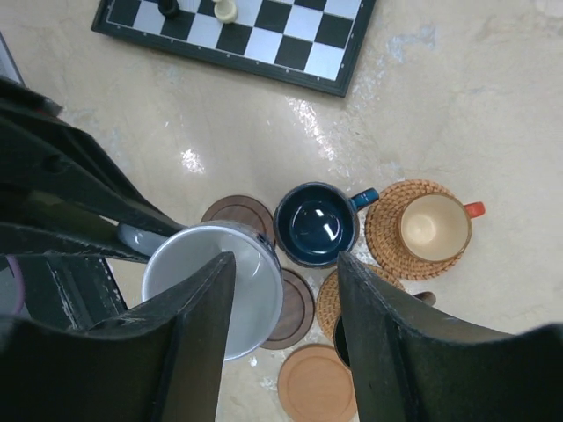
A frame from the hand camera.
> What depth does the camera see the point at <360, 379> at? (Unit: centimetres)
approx. 10.0 centimetres
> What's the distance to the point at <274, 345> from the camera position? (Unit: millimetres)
approx. 377 millimetres
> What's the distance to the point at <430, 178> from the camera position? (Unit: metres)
approx. 0.374 metres
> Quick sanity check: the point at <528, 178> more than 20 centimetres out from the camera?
yes
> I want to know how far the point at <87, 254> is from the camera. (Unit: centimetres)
approx. 16.7 centimetres
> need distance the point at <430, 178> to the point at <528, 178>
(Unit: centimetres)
approx. 10.1 centimetres
